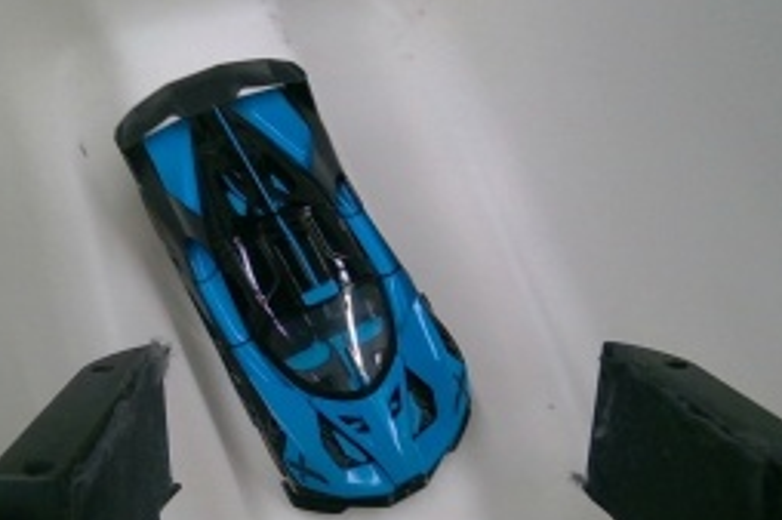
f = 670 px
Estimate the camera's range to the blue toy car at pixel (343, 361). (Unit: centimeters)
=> That's 20.4 cm.
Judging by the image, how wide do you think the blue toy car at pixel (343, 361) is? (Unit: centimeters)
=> Looks like 6.2 cm.
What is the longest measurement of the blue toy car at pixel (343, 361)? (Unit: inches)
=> It measures roughly 6.0 in.
